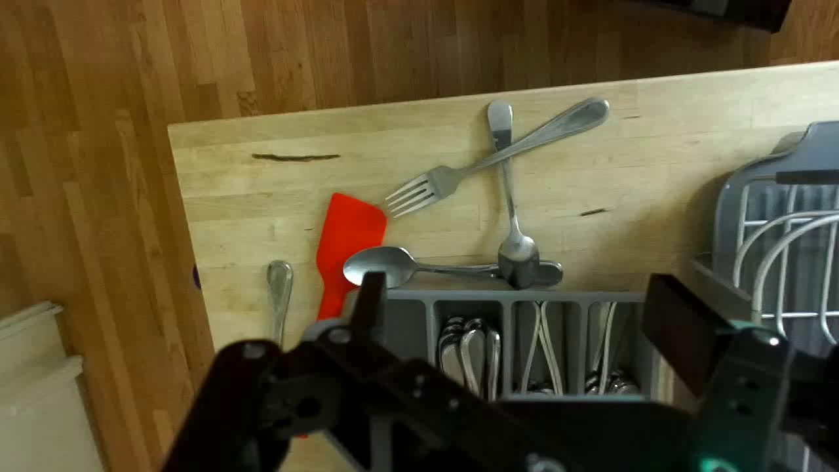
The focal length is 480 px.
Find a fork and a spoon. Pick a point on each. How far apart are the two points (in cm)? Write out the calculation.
Fork: pixel (427, 189), depth ≈ 42.2 cm
Spoon: pixel (516, 250), depth ≈ 42.0 cm
Difference in the image plane ≈ 9.5 cm
Depth difference = 42.2 − 42.0 = 0.2 cm
Distance = √(difference in the image plane² + depth difference²) = √(9.5² + 0.2²) = 9.5 cm
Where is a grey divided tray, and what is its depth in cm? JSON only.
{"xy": [406, 309], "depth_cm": 45.1}
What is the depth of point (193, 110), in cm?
138.5
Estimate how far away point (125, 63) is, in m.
1.38
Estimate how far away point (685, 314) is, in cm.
13.4
